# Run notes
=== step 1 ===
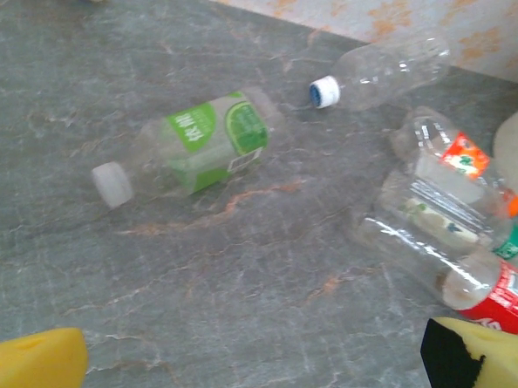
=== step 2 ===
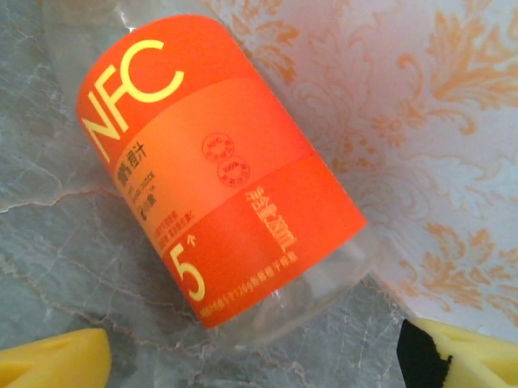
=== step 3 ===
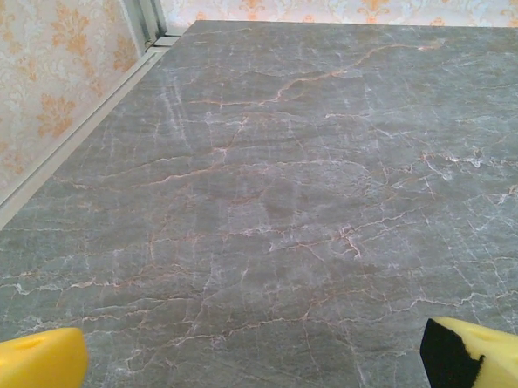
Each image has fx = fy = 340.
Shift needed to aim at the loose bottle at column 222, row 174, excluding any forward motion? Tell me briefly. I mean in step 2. 0.7cm to the left and 4.5cm up, then it's aligned.
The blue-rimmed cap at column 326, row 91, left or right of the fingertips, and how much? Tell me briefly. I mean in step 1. Around 7.7cm to the right.
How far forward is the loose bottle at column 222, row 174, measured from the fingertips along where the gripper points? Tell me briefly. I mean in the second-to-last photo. Roughly 0.6cm.
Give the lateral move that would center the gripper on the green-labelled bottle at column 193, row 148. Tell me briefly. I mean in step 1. Should be 4.6cm to the left.
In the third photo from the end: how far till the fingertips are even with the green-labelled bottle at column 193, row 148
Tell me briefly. 18.4cm in the pointing direction.
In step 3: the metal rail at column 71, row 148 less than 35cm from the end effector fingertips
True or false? True
